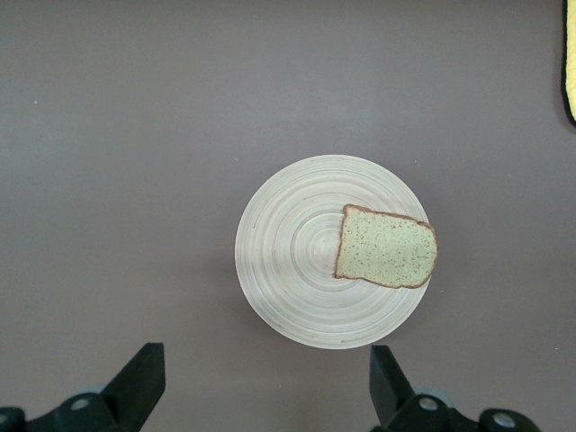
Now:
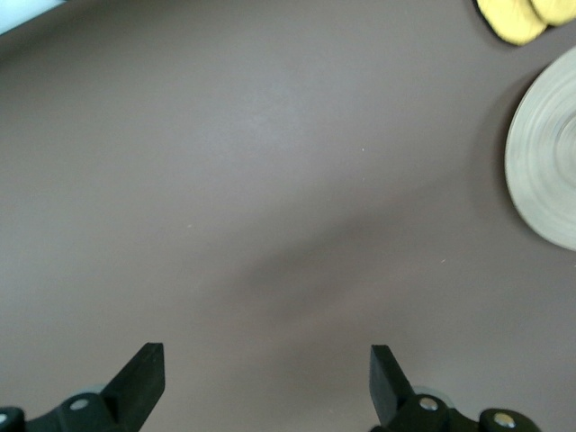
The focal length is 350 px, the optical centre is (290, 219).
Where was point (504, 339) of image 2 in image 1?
[466, 388]
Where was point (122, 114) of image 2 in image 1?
[227, 38]
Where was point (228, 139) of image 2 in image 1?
[306, 99]
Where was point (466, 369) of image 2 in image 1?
hidden
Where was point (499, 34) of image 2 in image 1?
[574, 114]
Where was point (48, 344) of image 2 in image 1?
[61, 207]
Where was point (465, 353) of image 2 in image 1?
[426, 385]
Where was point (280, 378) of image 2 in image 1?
[251, 333]
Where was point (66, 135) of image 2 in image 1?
[170, 33]
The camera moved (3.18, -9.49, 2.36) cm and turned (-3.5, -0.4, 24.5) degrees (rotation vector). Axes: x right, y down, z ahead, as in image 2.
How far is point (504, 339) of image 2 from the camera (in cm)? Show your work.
Match in image 1: (466, 388)
Lens distortion: small
Corrected for the turn = (466, 388) rotated by (3.5, 0.4, -24.5) degrees = (514, 277)
Parallax in y = 277 - 339 = -62 px
Pixels from centre = 277 - 219 = 58 px
Depth = (focal length · move down - pixels from centre · move ahead) / parallax = (350 · (-9.49) - 58 · 2.36) / (-62) = (-3321.5 - 136.88) / (-62) = -3458.38 / (-62) = 55.8 cm
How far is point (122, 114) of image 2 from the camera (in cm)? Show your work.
Match in image 1: (227, 38)
Lens distortion: small
Corrected for the turn = (227, 38) rotated by (3.5, 0.4, -24.5) degrees = (152, 55)
Parallax in y = 55 - 114 = -59 px
Pixels from centre = 55 - 219 = -164 px
Depth = (focal length · move down - pixels from centre · move ahead) / parallax = (350 · (-9.49) - (-164) · 2.36) / (-59) = (-3321.5 - (-387.04)) / (-59) = -2934.46 / (-59) = 49.7 cm
